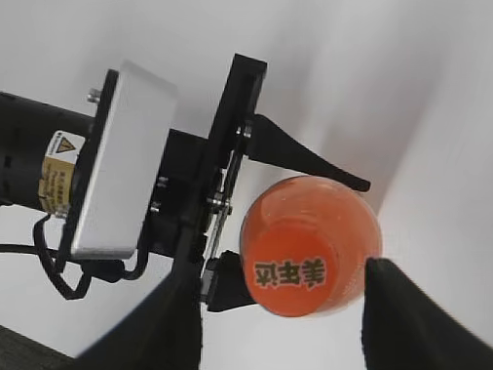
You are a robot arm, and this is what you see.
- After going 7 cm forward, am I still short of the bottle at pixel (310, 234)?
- no
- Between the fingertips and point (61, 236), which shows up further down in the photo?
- the fingertips
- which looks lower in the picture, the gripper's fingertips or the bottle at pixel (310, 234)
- the gripper's fingertips
